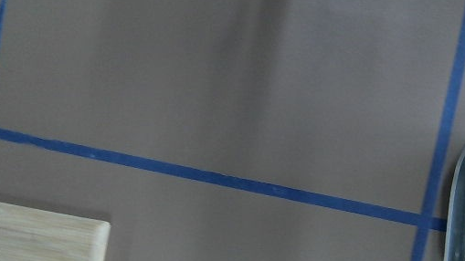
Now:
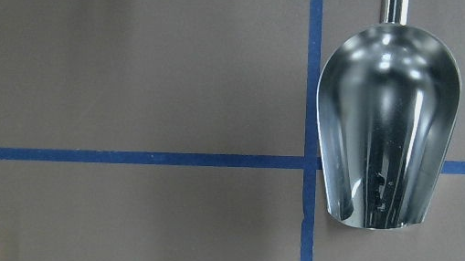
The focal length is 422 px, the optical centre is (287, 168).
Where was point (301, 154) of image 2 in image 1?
[418, 212]
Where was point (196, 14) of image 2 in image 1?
[339, 61]
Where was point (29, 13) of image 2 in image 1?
[178, 31]
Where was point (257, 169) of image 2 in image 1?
[372, 218]
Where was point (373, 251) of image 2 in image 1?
out of view
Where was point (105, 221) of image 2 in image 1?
[218, 241]
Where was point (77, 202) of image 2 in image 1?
[194, 218]
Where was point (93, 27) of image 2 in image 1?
[238, 56]
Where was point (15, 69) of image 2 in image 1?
[155, 82]
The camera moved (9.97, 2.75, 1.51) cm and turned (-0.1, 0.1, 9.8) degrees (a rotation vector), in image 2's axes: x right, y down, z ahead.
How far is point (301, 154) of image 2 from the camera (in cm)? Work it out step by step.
Match in image 1: (418, 212)
Lens distortion: small
With the camera's turn undone = (418, 212) rotated by (0.1, -0.1, -9.8) degrees = (423, 188)
Parallax in x = 423 − 301 = 122 px
Pixels from centre = 423 − 287 = 136 px
Depth = (focal length × move right − pixels from centre × move ahead) ÷ parallax = (422 × 9.97 − 136 × 1.51) ÷ 122 = (4207.34 − 205.36) ÷ 122 = 4001.98 ÷ 122 = 32.8 cm
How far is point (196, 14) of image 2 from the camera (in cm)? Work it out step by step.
Match in image 1: (339, 61)
Lens distortion: small
With the camera's turn undone = (339, 61) rotated by (0.1, -0.1, -9.8) degrees = (319, 53)
Parallax in x = 319 − 196 = 123 px
Pixels from centre = 319 − 287 = 32 px
Depth = (focal length × move right − pixels from centre × move ahead) ÷ parallax = (422 × 9.97 − 32 × 1.51) ÷ 123 = (4207.34 − 48.32) ÷ 123 = 4159.02 ÷ 123 = 33.8 cm
